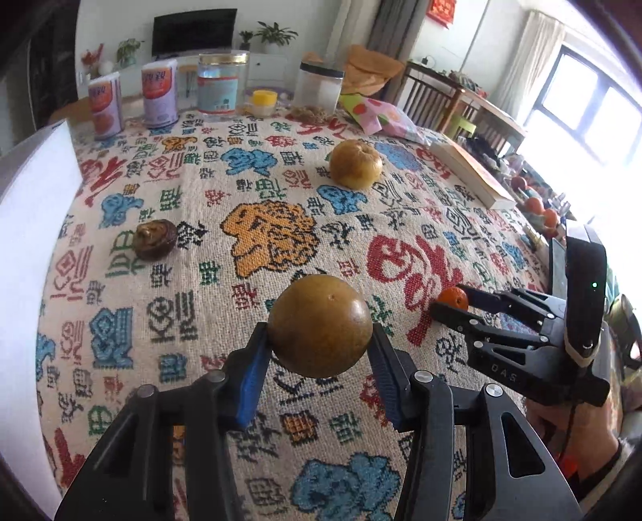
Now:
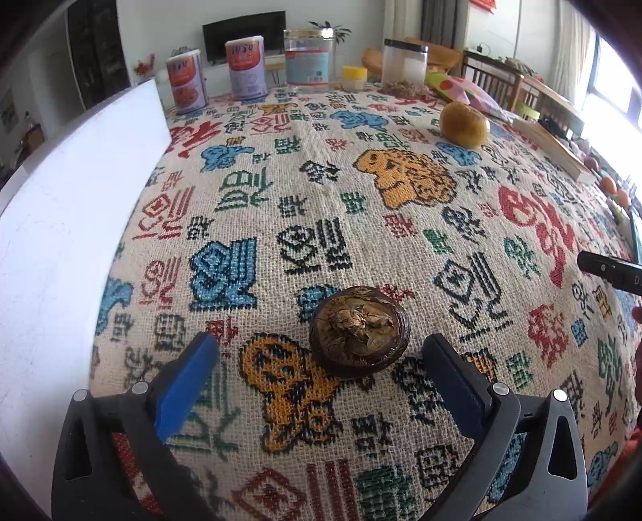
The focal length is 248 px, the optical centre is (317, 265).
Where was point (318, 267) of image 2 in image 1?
[173, 337]
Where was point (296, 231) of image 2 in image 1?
[160, 303]
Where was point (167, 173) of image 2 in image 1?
[75, 225]
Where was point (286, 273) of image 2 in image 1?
[151, 341]
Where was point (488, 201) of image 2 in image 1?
[353, 257]
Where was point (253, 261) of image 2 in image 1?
[130, 330]
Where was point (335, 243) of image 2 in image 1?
[187, 316]
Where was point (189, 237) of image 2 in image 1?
[88, 302]
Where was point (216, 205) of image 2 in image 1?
[106, 270]
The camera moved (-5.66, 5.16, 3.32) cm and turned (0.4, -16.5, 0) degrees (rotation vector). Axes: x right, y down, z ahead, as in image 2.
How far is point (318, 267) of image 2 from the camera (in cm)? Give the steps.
In image 1: (173, 337)
Lens distortion: too large to triangulate
Estimated depth ≈ 13.9 cm
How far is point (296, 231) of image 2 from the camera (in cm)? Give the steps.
In image 1: (160, 303)
Lens distortion: too large to triangulate
Estimated depth ≈ 15.6 cm
